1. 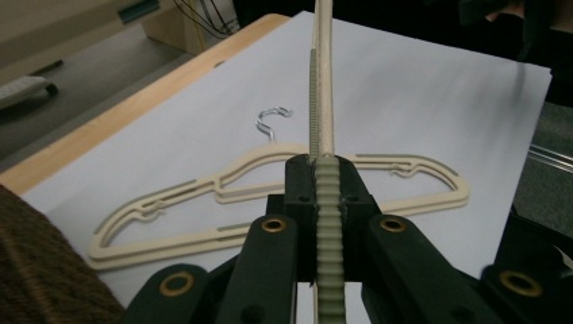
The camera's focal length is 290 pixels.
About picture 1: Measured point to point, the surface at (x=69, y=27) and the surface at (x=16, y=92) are 21.4 in apart.
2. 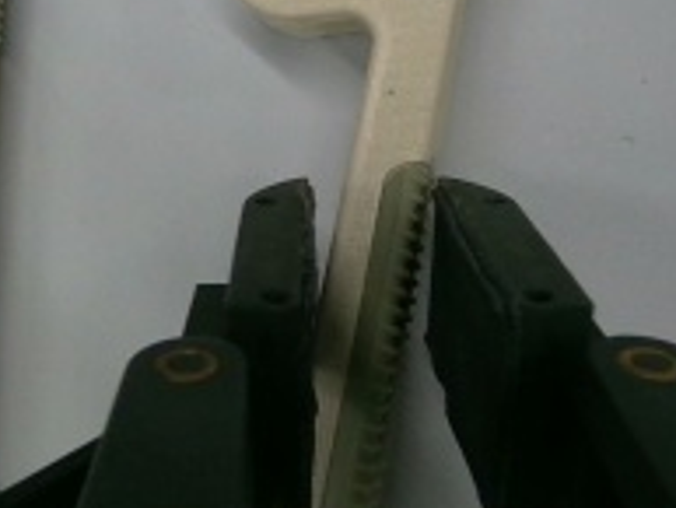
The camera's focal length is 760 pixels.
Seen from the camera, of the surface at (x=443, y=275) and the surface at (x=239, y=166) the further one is the surface at (x=239, y=166).
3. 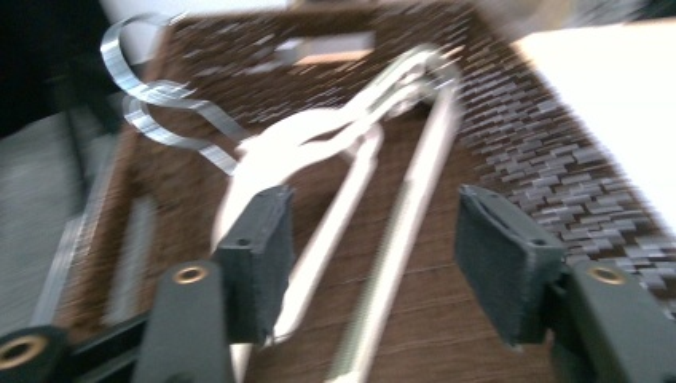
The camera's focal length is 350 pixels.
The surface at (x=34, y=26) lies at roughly 35.8 in from the camera.
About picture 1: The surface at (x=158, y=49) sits 73.5 in from the camera.
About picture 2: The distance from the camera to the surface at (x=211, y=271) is 4.8 in.
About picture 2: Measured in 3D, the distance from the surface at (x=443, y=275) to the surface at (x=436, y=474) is 1.3 in.
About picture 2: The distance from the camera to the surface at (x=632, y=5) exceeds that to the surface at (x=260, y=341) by 1.7 in.
